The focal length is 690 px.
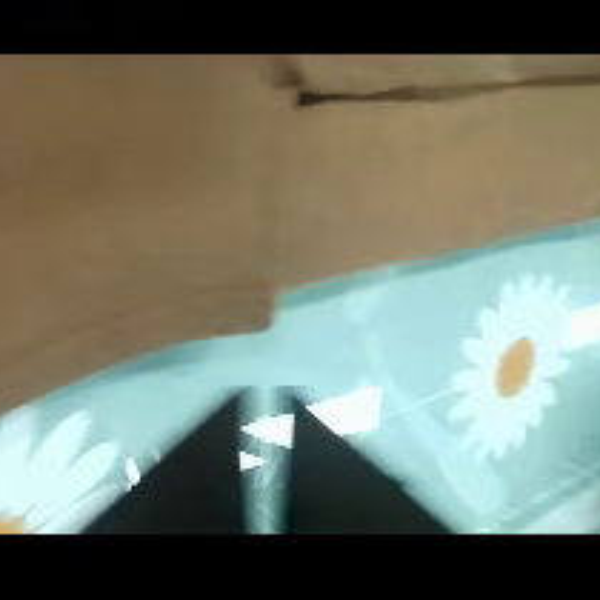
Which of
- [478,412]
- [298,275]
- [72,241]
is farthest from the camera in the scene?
[478,412]

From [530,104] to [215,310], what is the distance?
0.689 ft

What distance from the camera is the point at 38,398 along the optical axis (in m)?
0.237

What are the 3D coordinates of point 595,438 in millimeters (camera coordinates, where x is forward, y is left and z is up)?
(516, -219, -103)

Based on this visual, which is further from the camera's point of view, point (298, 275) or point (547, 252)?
point (547, 252)

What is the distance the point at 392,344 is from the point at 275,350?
2.93 inches

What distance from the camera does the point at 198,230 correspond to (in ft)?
0.858

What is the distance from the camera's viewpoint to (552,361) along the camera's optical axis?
450 mm

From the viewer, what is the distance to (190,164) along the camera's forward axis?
252 millimetres

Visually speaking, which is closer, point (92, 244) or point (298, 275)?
point (92, 244)

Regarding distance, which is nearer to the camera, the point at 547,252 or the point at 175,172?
the point at 175,172

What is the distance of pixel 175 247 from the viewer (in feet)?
0.844

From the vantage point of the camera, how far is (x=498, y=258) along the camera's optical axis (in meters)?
0.385

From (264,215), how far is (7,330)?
0.109 metres

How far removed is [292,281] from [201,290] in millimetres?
46

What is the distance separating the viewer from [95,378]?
249mm

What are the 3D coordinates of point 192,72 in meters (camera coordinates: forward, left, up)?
(0.243, 0.038, 0.081)

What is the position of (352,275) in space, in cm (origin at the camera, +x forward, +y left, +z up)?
(31.9, -2.4, 1.1)

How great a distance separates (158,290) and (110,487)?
7.9cm

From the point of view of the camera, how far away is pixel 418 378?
367 millimetres

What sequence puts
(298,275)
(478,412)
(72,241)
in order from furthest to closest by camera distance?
(478,412) > (298,275) > (72,241)

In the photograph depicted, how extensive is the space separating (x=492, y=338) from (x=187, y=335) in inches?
8.04

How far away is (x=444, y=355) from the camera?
1.235ft
